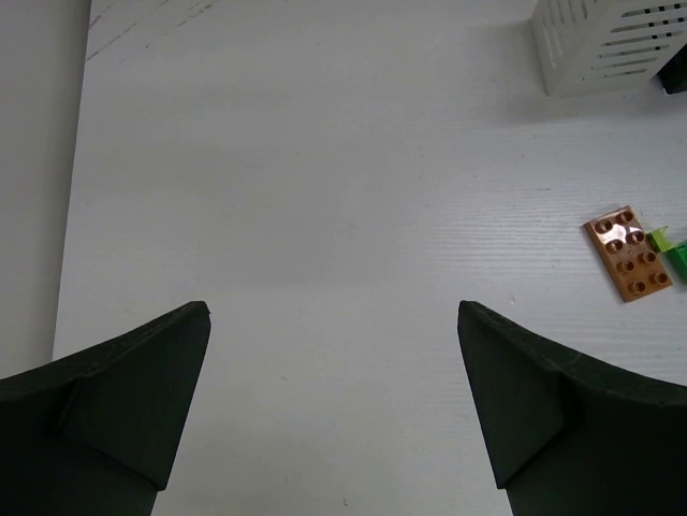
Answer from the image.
Operator: Compared to 8cm, is the orange plate at pixel (638, 273) wider?
a) Yes
b) No
Robot: b
Operator: What's the physical length of the orange plate at pixel (638, 273)?
a) 6.3cm
b) 29.5cm
c) 17.6cm
d) 10.5cm
Robot: a
